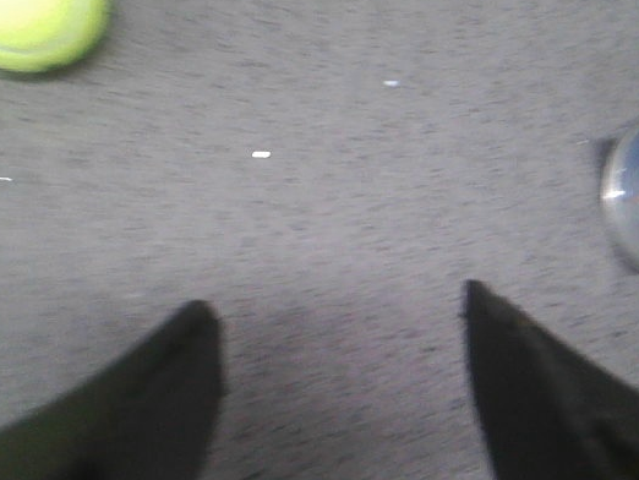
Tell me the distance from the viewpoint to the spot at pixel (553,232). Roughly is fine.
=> Approximately 30 centimetres
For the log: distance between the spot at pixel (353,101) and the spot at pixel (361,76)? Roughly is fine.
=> Approximately 2 centimetres
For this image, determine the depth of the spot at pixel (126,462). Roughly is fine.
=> Approximately 9 centimetres
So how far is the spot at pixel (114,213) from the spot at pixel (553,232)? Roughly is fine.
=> Approximately 22 centimetres
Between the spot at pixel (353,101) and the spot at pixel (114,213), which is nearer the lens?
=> The spot at pixel (114,213)
